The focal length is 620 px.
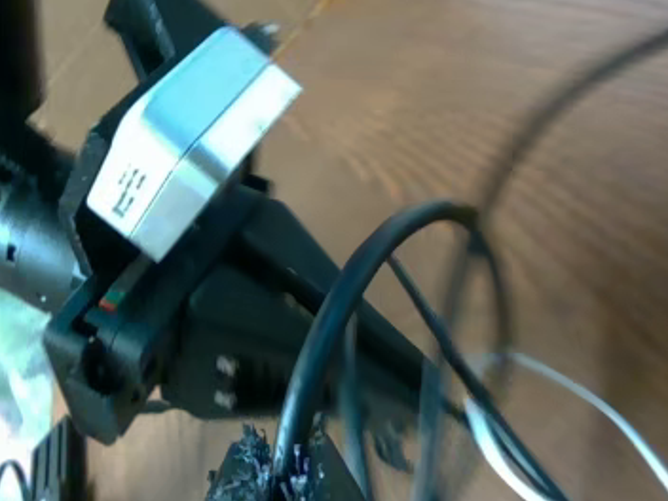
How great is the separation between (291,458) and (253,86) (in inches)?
3.17

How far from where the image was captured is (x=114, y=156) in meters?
0.13

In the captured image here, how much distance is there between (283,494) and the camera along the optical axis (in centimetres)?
7.8

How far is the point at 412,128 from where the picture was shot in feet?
1.78

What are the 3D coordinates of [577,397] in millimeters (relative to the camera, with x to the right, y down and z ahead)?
(112, 69, 299)

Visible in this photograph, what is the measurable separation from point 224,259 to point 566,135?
0.30m

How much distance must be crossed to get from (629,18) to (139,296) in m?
0.41

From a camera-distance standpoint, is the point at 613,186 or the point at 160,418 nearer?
the point at 613,186

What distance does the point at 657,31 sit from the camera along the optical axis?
416 millimetres

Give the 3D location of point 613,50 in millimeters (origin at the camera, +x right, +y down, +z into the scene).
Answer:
(183, -132, 432)

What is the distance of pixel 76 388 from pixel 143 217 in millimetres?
58

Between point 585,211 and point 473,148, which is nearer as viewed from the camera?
point 585,211

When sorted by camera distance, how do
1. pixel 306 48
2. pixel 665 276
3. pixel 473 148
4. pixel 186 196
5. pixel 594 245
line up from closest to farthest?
pixel 186 196 < pixel 665 276 < pixel 594 245 < pixel 473 148 < pixel 306 48

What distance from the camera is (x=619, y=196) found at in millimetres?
355

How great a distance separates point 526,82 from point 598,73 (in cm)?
5.7

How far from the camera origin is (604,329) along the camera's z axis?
312mm

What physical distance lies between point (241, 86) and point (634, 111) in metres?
0.33

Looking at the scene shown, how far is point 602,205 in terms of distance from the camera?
1.178 ft

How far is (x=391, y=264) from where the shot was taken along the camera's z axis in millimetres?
442

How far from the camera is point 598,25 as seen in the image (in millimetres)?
460

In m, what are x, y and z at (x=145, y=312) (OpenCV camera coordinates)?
(-0.051, 0.017, 0.161)

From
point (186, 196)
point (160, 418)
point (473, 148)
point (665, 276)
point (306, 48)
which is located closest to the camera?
point (186, 196)

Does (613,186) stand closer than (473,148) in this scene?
Yes
